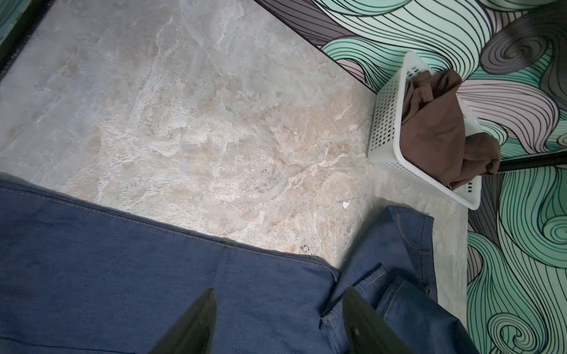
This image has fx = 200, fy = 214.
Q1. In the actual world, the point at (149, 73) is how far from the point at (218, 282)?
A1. ~32.3cm.

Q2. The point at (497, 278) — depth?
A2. ~64.2cm.

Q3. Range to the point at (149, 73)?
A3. ~30.5cm.

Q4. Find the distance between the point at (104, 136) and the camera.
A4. ~27.3cm.

